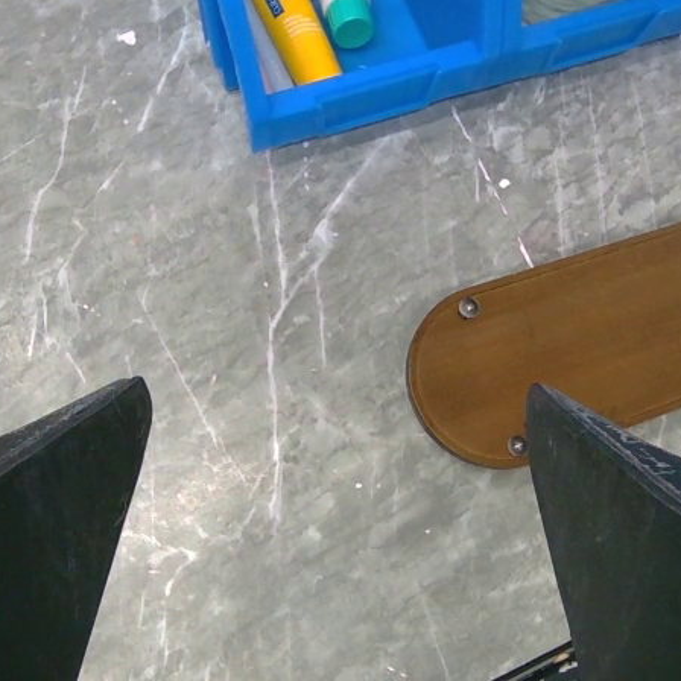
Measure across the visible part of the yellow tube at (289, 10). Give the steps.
Actual span ≈ 3.3 cm
Endpoints: (263, 22), (312, 1)
Span in pixels = √((312 − 263)² + (22 − 1)²) = 53 px
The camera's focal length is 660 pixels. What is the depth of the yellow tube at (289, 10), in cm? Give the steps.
Depth = focal length × actual span / span in pixels = 660 × 3.3 / 53 = 41.1 cm
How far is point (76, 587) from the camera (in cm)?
11.3
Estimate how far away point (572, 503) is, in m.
0.116
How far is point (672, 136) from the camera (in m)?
0.443
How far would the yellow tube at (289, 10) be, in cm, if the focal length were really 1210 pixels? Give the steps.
Depth = focal length × actual span / span in pixels = 1210 × 3.3 / 53 = 75.3 cm
